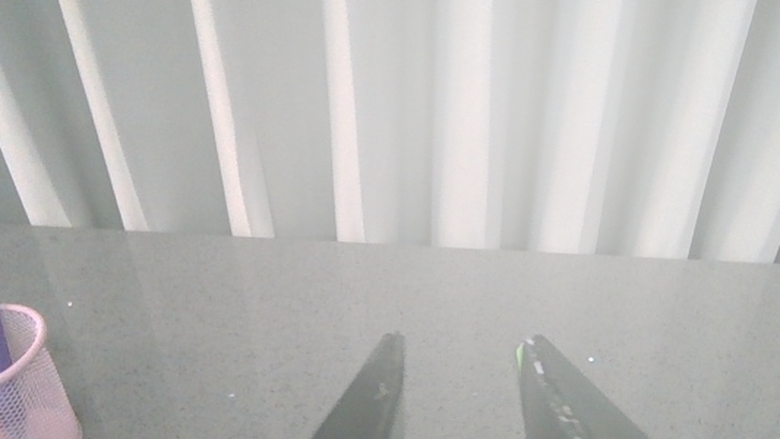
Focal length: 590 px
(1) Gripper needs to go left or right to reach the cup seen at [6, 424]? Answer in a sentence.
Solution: To grasp the cup seen at [6, 424], the jaws have to slide left.
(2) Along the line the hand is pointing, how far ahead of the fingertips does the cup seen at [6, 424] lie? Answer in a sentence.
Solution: The approach depth from the fingertips to the cup seen at [6, 424] is about 6.0 in.
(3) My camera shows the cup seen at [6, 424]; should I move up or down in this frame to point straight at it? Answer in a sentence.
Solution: To aim directly at the cup seen at [6, 424], the end effector must shift, in its own camera frame, down.
